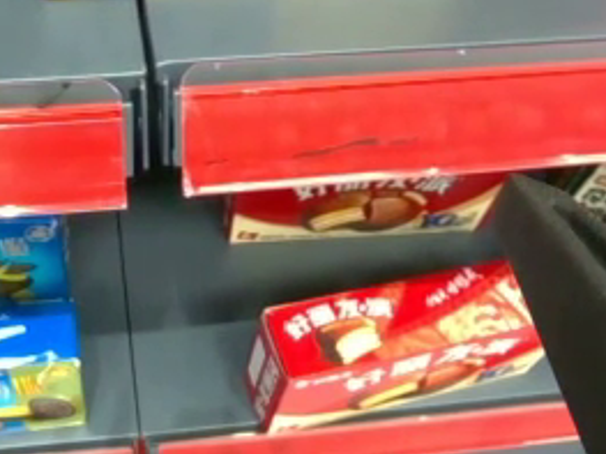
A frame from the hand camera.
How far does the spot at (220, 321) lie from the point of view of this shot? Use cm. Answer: In this image, the depth of the spot at (220, 321) is roughly 64.9 cm.
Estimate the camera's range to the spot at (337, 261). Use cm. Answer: The distance from the camera to the spot at (337, 261) is 69.9 cm.
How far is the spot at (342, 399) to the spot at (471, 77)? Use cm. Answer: The estimated distance from the spot at (471, 77) to the spot at (342, 399) is 35.4 cm.
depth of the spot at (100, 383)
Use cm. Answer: The spot at (100, 383) appears at a camera distance of 59.5 cm.
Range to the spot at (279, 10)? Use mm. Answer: The z-distance from the camera to the spot at (279, 10) is 269 mm.
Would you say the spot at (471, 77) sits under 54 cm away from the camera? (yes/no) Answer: Yes.
